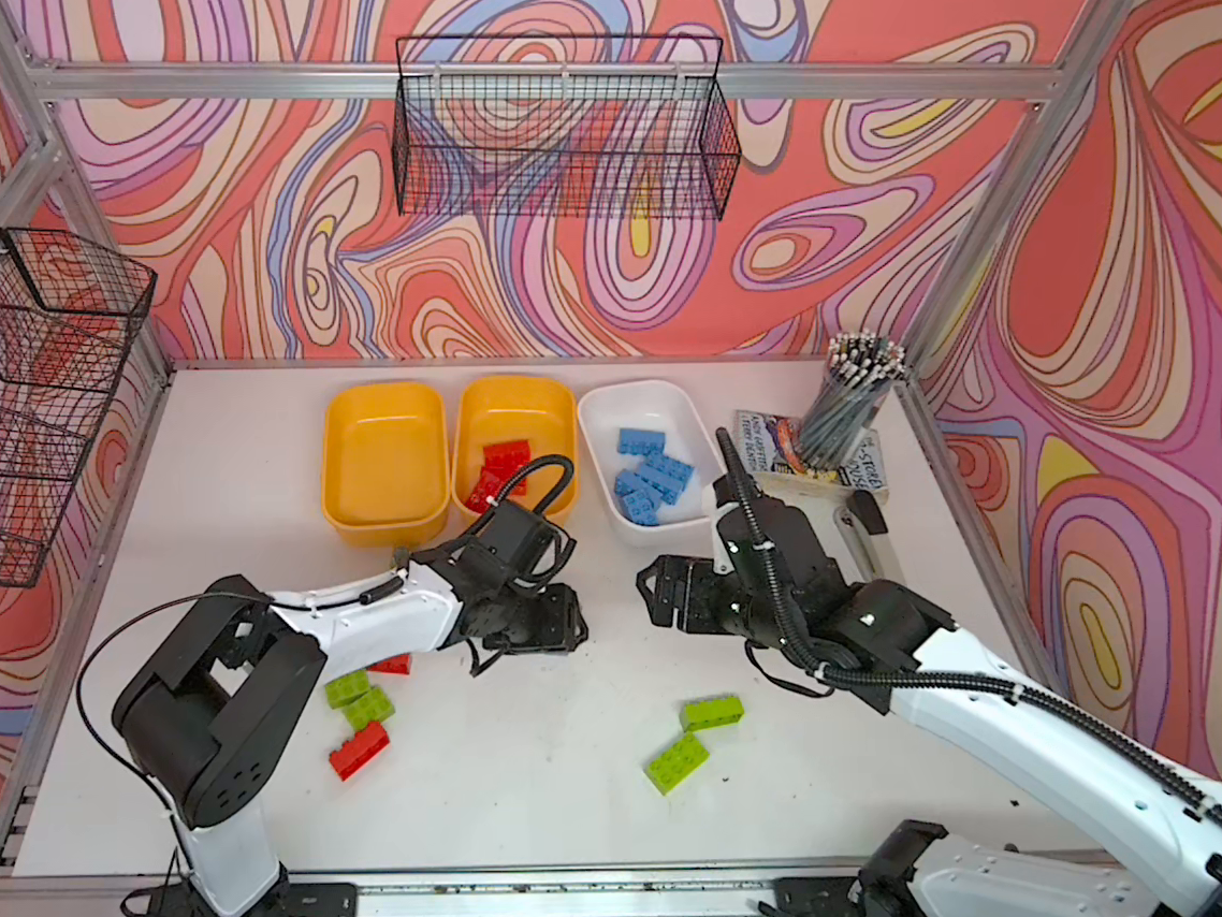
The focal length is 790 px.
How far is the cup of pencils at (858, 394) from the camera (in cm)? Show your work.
Edges: (840, 457), (875, 331)
Real size ≈ 17.3 cm
Size in pixels = √((875 - 840)² + (457 - 331)²) = 131 px
Depth = focal length · real size / size in pixels = 790 · 17.3 / 131 = 104.3 cm
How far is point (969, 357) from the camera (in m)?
1.15
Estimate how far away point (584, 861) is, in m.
0.80
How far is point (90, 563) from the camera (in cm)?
106.4
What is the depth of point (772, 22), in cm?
91.5
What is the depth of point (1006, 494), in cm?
105.7
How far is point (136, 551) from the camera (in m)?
1.05
